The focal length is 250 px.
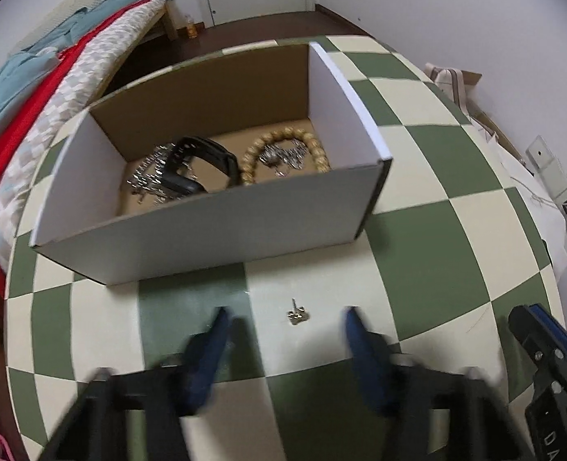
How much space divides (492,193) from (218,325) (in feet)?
0.721

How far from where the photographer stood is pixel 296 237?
12.4 centimetres

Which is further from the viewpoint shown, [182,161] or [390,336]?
[182,161]

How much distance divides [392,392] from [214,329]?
0.070 m

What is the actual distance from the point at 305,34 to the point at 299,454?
175.5 cm

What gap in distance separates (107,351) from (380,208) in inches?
7.97

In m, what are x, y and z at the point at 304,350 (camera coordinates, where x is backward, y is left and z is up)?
(-0.119, -0.011, -0.062)

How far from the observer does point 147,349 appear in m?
0.121

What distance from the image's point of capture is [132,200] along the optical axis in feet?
0.552

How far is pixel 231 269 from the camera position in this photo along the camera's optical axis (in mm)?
141

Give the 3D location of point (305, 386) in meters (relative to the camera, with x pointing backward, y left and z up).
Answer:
(-0.110, -0.011, -0.079)

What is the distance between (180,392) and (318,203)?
8.6 cm

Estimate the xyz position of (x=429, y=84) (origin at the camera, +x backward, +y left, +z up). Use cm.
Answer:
(-22.1, -16.9, 17.5)

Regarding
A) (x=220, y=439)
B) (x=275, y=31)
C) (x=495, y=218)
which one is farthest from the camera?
(x=275, y=31)

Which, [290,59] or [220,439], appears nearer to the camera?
[220,439]

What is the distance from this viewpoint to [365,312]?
0.125m

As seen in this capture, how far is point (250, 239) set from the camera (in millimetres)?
117

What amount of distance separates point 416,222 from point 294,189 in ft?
0.328

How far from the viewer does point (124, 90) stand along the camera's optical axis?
13.1 centimetres

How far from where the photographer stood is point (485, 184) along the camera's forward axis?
157mm

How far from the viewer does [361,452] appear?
8.9cm

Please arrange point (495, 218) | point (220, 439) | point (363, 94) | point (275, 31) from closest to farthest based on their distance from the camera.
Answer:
point (220, 439)
point (495, 218)
point (363, 94)
point (275, 31)

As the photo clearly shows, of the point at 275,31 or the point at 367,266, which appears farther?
the point at 275,31
